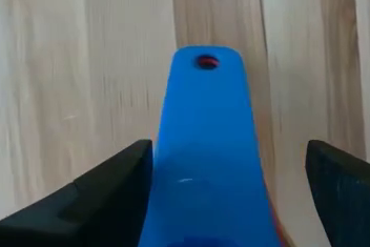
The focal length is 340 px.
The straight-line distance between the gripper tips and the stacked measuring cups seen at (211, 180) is 1.4 cm.
